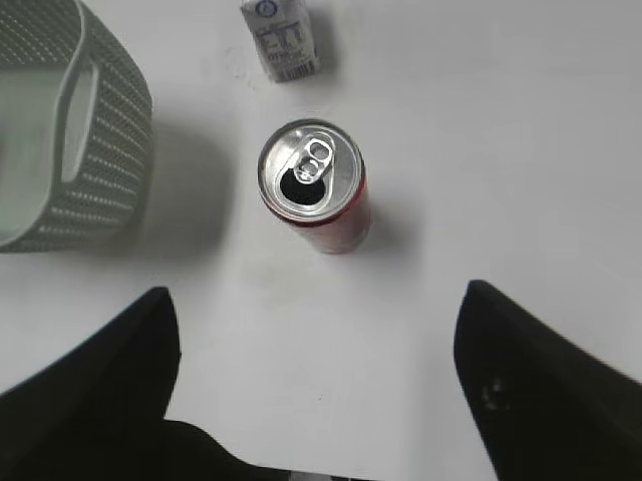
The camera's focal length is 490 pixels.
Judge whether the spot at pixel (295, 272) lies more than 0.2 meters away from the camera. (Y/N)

Y

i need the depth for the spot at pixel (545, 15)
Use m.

approx. 0.389 meters

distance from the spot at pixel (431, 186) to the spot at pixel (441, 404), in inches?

approx. 6.2 inches

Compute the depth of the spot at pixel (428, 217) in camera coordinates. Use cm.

approx. 37.1 centimeters

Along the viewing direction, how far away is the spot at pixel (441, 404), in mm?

approx. 348 millimeters

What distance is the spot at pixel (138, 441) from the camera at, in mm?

approx. 98 millimeters

